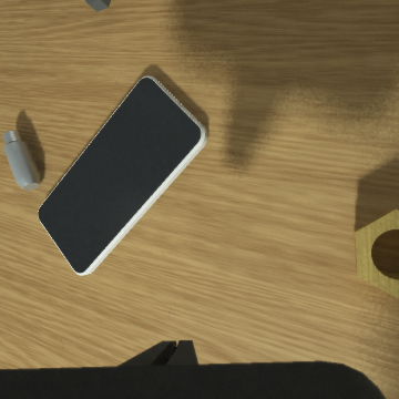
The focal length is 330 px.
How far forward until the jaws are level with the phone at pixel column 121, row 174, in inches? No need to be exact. Approx. 4 inches.
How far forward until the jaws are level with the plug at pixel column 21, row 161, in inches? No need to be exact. Approx. 5 inches.
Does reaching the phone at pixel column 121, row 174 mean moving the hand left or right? Left.
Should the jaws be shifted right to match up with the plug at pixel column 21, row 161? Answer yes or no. No.
